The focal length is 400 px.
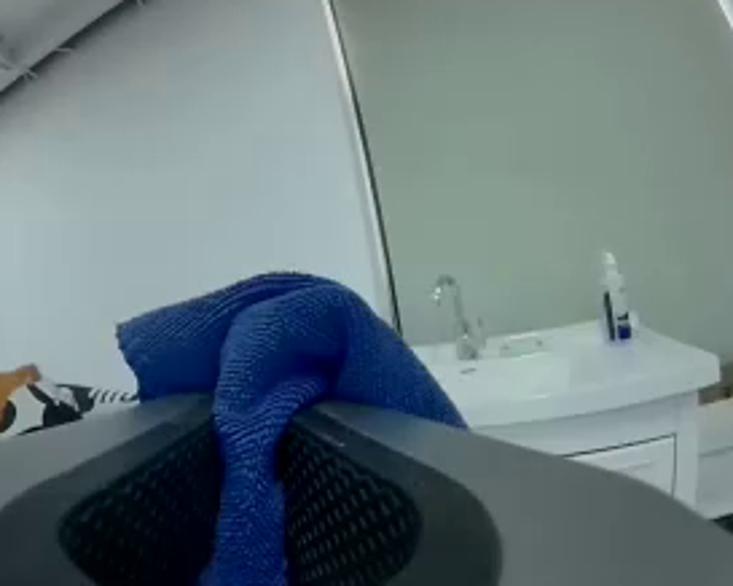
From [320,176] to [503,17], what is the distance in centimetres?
94.0

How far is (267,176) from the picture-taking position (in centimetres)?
147.1

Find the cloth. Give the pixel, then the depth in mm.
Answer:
[251, 374], 99 mm

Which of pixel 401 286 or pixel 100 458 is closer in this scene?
pixel 100 458

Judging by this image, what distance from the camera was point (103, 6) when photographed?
1.478 m

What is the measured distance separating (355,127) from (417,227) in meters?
0.438

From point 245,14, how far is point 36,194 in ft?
5.476

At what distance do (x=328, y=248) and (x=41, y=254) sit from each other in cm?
175.0

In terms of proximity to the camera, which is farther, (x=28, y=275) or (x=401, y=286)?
(x=28, y=275)

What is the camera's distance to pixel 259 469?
98 millimetres

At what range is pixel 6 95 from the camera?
189.0cm

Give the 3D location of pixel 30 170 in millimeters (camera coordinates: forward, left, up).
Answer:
(1853, 2028, 657)

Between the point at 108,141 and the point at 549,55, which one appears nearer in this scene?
the point at 549,55

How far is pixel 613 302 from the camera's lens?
1.096 metres

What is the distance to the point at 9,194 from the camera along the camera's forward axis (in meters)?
1.929

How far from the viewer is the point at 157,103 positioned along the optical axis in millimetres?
1573

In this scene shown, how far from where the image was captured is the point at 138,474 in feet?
0.223

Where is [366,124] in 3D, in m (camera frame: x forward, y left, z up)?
(1.505, -0.020, 0.642)
